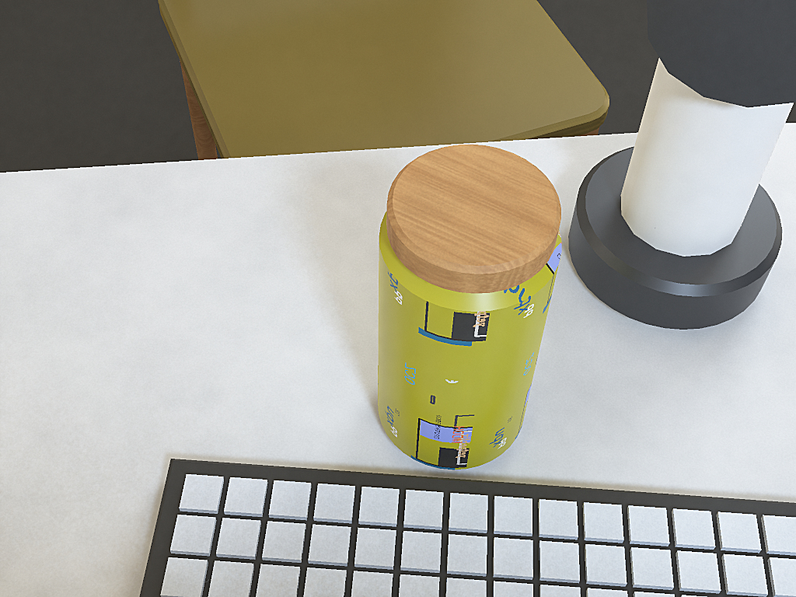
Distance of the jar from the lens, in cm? I'd say 37 cm.
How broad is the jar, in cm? I'd say 7 cm.
